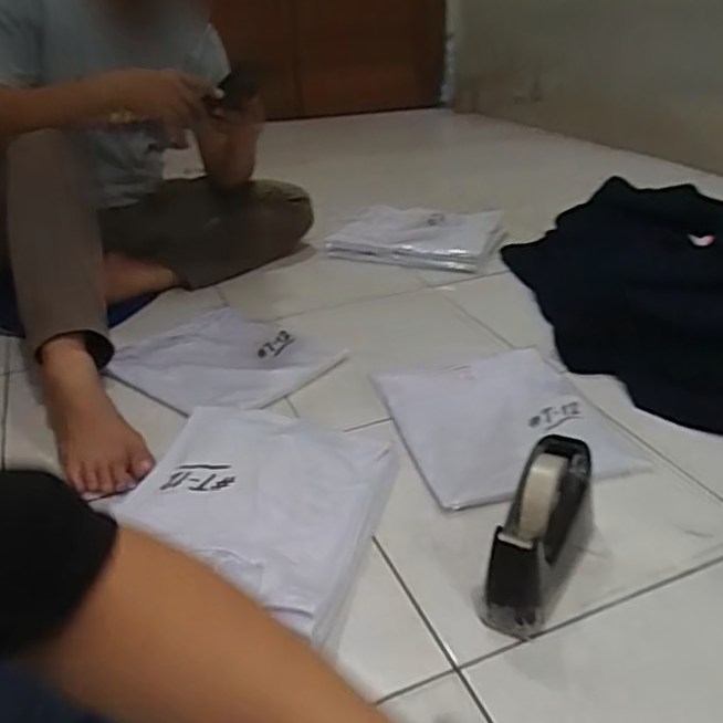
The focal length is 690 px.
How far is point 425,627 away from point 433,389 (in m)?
0.394

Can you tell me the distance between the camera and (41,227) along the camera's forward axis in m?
1.057

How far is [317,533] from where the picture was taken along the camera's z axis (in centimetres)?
73.1

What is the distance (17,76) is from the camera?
3.488 feet

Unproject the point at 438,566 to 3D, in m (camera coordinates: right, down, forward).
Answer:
(0.084, 0.224, 0.752)

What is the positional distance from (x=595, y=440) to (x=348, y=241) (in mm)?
775

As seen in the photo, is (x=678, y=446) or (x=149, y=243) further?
(x=149, y=243)

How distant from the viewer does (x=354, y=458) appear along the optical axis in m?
0.827

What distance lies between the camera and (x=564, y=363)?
107.4 centimetres

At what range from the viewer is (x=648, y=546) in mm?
745

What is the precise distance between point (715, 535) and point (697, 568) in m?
0.062

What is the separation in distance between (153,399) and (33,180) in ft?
1.208

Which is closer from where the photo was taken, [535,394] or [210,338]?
[535,394]

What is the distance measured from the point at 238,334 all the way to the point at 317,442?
0.382m

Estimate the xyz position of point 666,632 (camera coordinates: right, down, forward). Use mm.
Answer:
(285, 254, 643)

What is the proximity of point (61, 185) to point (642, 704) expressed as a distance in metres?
0.979

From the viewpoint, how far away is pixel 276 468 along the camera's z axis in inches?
31.73

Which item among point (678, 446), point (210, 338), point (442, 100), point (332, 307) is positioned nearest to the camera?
point (678, 446)

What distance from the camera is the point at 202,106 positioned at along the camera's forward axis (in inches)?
40.85

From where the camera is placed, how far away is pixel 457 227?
4.867 feet

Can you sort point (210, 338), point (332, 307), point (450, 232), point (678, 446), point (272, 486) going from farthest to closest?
point (450, 232) > point (332, 307) > point (210, 338) > point (678, 446) > point (272, 486)

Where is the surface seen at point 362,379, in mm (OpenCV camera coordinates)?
(1, 28, 1061)

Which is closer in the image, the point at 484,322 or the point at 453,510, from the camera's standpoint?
the point at 453,510
